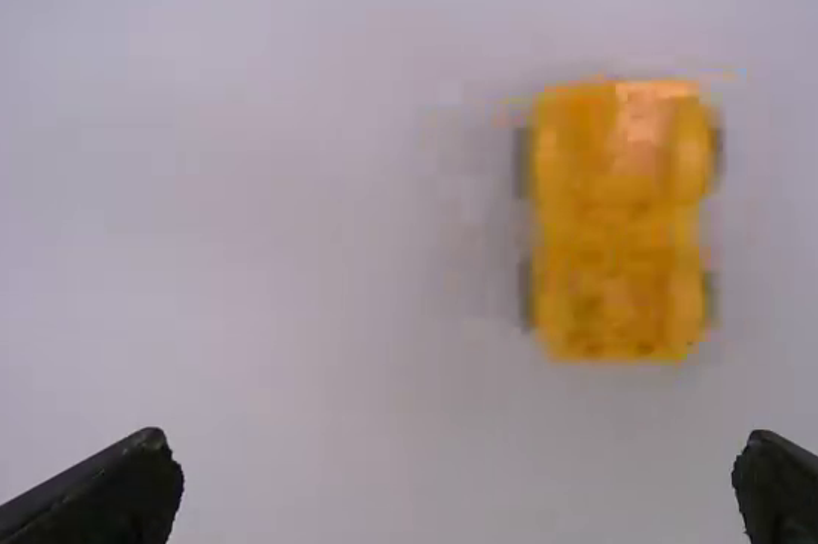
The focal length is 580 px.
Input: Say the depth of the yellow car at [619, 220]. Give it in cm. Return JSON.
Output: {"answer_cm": 18.0}
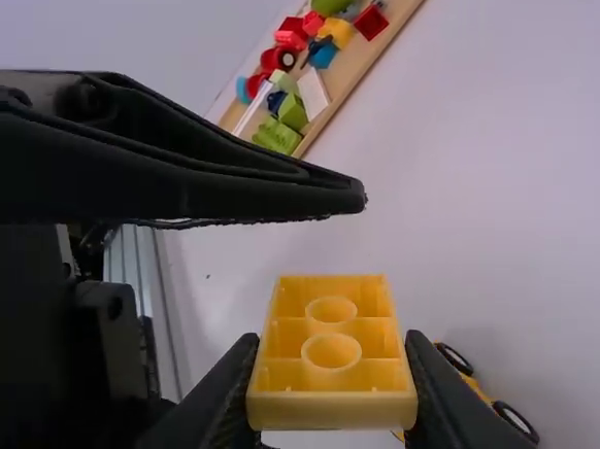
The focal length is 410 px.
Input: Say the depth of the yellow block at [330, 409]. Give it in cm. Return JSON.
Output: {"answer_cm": 7.5}
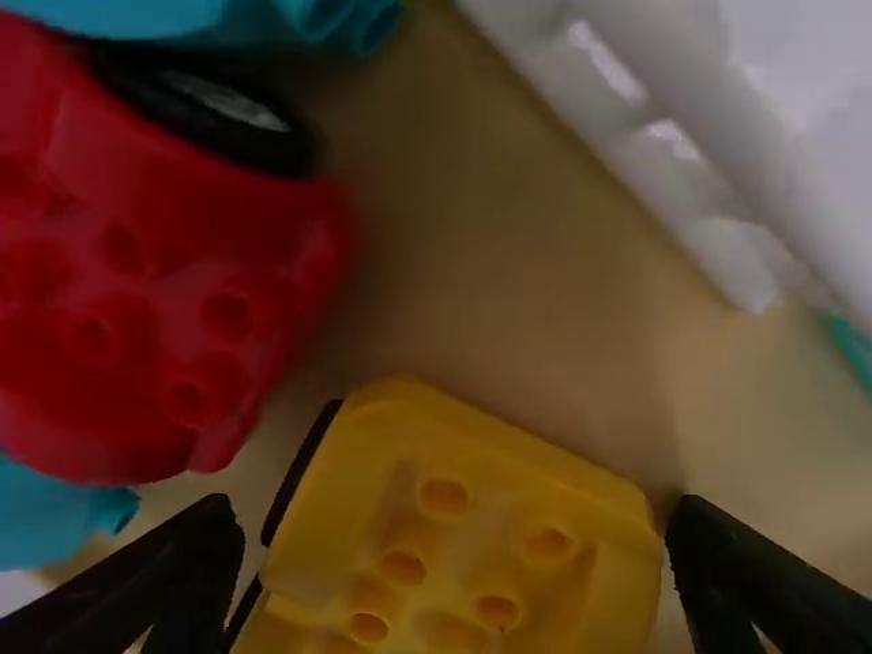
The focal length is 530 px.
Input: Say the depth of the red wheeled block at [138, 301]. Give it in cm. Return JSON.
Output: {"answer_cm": 7.9}
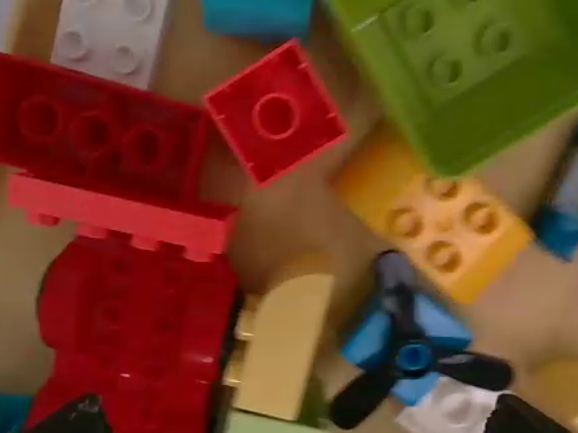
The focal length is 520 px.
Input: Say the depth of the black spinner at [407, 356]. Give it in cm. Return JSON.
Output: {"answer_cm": 16.9}
